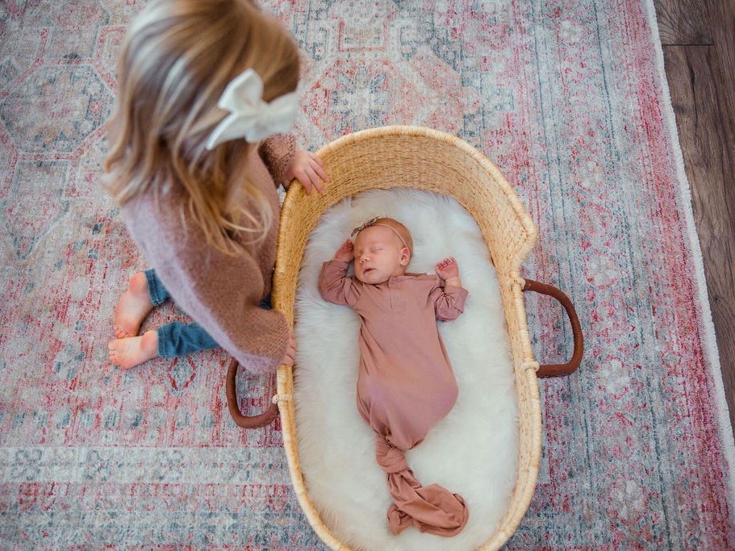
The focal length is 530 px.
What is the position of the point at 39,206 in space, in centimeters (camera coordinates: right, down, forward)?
(-84, -18, 136)

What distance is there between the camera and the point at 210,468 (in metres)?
1.17

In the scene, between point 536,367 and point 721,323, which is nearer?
point 536,367

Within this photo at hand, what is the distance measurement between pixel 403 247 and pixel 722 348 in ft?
2.66

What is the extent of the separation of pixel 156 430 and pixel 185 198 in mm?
711

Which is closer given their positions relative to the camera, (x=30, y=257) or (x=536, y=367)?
(x=536, y=367)

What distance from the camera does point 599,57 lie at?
149 cm

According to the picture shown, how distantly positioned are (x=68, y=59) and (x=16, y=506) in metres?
1.16

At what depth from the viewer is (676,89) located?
4.85 ft

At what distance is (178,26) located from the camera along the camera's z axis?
23.2 inches

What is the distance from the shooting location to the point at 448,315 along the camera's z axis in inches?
45.6

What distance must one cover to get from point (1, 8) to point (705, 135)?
2.03 m

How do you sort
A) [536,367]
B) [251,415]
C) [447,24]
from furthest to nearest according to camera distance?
[447,24]
[251,415]
[536,367]

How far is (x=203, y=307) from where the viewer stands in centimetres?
79

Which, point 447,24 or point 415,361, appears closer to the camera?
point 415,361

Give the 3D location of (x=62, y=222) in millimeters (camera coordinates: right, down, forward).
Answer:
(-771, -135, 1347)

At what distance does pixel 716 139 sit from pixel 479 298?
84 cm

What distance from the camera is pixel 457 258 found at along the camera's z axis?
1252 mm

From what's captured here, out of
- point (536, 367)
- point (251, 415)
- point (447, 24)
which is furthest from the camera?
point (447, 24)

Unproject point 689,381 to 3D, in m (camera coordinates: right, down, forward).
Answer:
(0.75, 0.25, 1.23)

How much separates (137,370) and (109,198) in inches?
18.0

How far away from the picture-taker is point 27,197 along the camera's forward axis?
137 centimetres

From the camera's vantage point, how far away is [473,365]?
1159 mm
